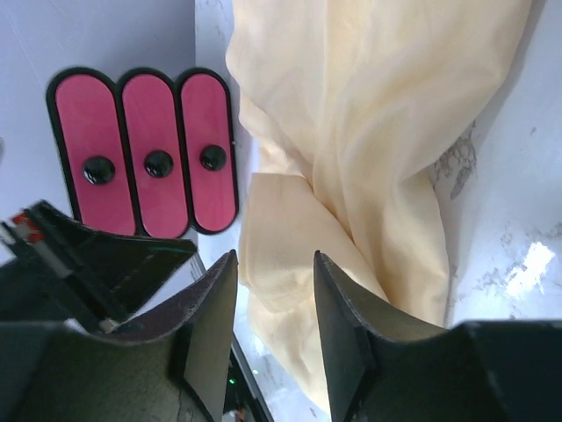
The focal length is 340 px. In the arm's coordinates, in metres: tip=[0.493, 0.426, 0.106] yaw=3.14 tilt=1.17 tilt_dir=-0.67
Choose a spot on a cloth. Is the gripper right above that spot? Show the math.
Cloth: pixel (360, 90)
Going straight down, the gripper lands at: (395, 233)
Error right in the image ≈ -0.032 m
Error up in the image ≈ 0.075 m
Image right, in the arm's axes = (cos(yaw), sin(yaw)) = (cos(3.14), sin(3.14)) = (-1.000, 0.002)
Image up, in the arm's axes = (-sin(yaw), cos(yaw)) = (-0.002, -1.000)
Move = error right × image right + error up × image up = -0.032 × (-1.000, 0.002) + 0.075 × (-0.002, -1.000) = (0.032, -0.075) m
Goal = tip + move = (0.493, 0.426) + (0.032, -0.075) = (0.525, 0.351) m
Length of the move = √(0.032² + (-0.075)²) = 0.082 m
Lined up (within 0.02 m)? 0.082 ≥ 0.02, so no
